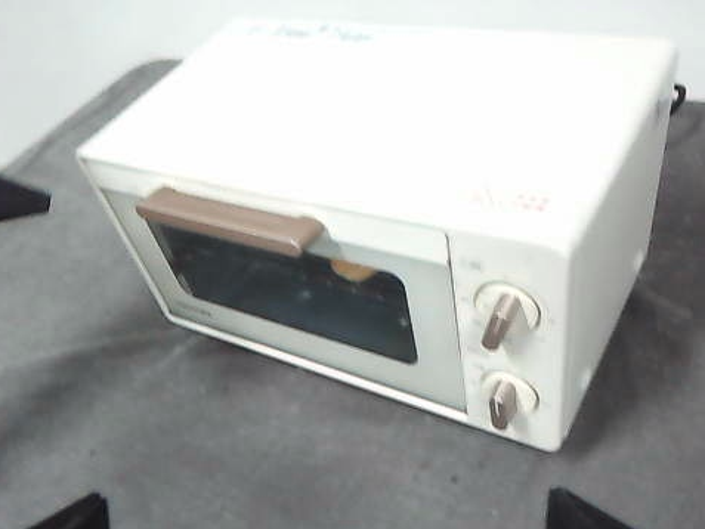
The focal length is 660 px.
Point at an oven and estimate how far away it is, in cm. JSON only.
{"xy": [433, 133], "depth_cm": 40.9}
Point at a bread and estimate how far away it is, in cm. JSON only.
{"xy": [355, 269], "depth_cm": 42.6}
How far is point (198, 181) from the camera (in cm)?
43.7
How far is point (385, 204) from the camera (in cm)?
37.3
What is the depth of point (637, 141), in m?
0.377
